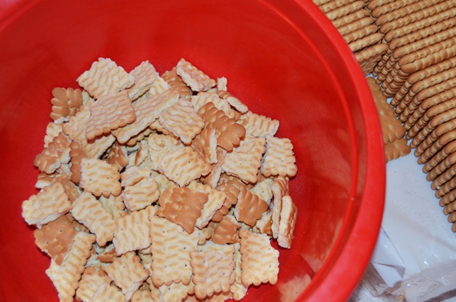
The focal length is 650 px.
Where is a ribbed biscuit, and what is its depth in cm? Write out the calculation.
Position in the image: (170, 252)
Edges: (166, 218), (175, 282)
Size in pixels = √((175 − 166)² + (282 − 218)²) = 65 px
Real size ≈ 4.7 cm
Depth = focal length × real size / size in pixels = 650 × 4.7 / 65 = 47.0 cm
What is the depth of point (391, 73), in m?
0.559
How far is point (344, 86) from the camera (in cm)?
45.3
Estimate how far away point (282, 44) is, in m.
0.491
